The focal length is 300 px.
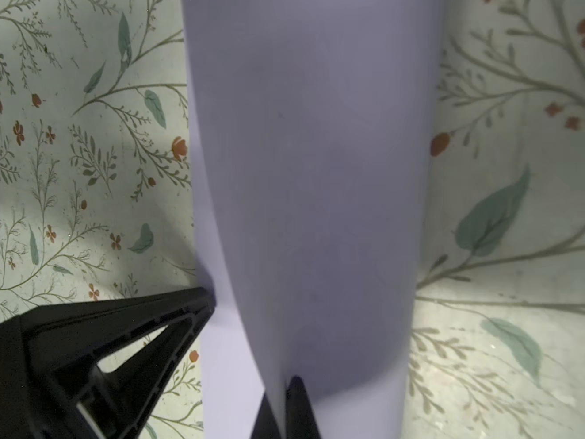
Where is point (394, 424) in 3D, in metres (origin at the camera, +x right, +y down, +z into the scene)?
(0.047, 0.088, 0.136)

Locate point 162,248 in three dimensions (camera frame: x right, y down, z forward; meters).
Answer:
(-0.081, 0.017, 0.183)

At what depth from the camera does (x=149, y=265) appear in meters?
0.193

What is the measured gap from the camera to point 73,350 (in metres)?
0.112

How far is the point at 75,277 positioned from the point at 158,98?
162mm

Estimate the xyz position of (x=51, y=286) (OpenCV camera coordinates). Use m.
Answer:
(-0.210, 0.055, 0.256)

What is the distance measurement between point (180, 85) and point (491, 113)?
0.142 metres

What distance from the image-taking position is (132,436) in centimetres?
13.3

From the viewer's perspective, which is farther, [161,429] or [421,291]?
[161,429]

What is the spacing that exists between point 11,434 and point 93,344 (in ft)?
0.114

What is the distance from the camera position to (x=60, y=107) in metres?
0.208

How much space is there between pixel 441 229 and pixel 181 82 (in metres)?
0.142

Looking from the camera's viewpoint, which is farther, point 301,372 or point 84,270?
point 84,270

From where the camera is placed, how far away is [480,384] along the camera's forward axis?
118 millimetres

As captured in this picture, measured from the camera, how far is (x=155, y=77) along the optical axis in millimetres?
163

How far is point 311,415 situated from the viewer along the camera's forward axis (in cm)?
7.5

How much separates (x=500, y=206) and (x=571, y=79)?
4.0cm

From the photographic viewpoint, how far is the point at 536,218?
0.335 feet

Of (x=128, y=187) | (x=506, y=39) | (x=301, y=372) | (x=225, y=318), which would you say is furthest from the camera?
(x=128, y=187)

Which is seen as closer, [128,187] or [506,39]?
[506,39]

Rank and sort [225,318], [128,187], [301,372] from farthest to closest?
[128,187] → [225,318] → [301,372]

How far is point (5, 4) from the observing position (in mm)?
217

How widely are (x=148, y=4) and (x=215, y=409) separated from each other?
22.2cm
